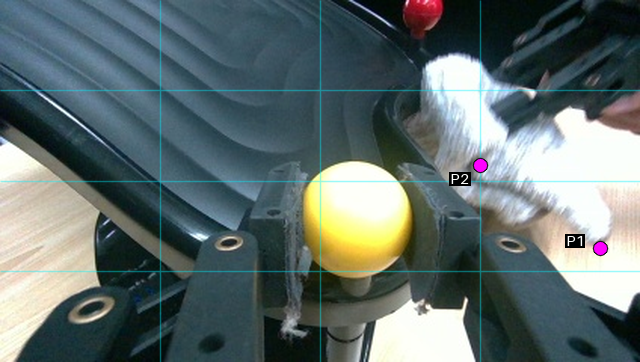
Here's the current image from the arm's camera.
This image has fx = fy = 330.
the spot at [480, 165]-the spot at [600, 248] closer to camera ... the spot at [480, 165]
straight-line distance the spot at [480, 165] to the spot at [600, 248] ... 145 mm
